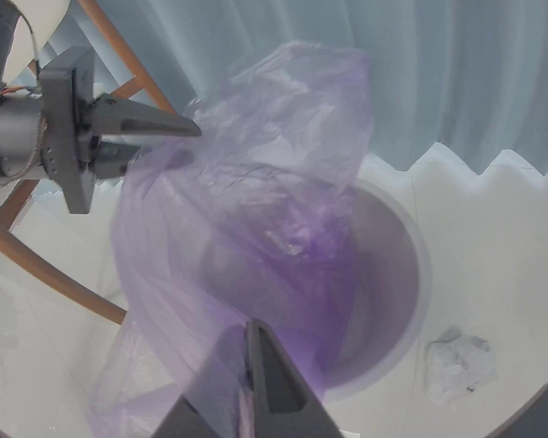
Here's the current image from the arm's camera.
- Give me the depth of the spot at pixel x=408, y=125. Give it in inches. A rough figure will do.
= 15
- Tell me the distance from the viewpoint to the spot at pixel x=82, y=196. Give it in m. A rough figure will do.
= 0.11
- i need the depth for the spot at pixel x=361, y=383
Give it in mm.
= 129
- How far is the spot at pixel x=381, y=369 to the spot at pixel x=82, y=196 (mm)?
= 238
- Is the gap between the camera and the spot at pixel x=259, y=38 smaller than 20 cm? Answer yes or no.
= No
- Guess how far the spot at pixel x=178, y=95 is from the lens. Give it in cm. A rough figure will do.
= 44
